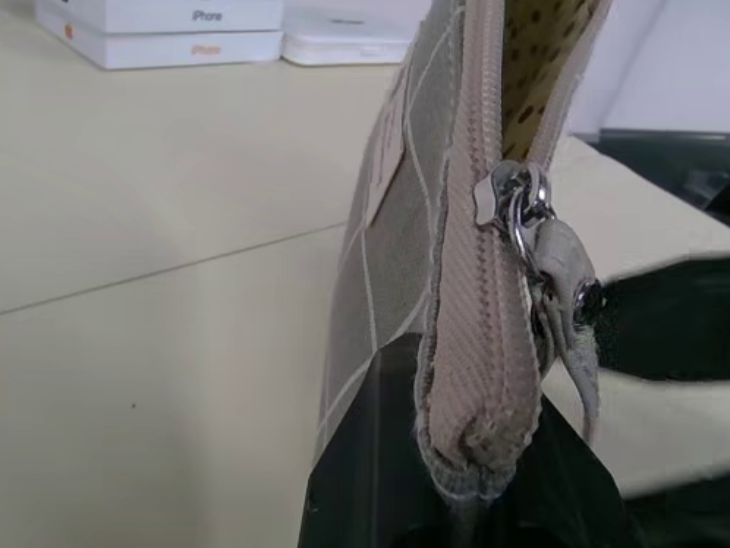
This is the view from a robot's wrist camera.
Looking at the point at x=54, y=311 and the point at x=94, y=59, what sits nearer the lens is the point at x=54, y=311.
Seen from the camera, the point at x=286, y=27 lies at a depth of 560mm.
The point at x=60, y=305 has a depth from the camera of 242mm.
